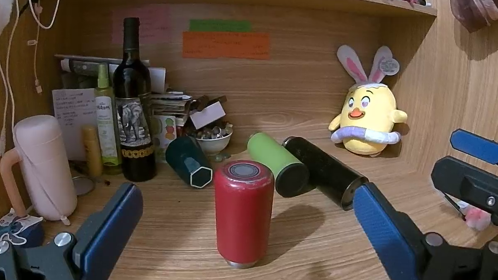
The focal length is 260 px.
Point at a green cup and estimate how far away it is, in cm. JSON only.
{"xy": [291, 173], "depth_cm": 41.5}
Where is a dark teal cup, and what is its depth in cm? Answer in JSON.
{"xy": [185, 156], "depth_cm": 44.6}
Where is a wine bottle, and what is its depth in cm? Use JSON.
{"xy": [132, 75], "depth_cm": 40.2}
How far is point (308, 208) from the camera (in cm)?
39.7
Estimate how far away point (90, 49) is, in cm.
53.9
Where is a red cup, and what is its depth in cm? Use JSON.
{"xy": [243, 184], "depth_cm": 23.2}
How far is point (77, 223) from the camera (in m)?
0.301
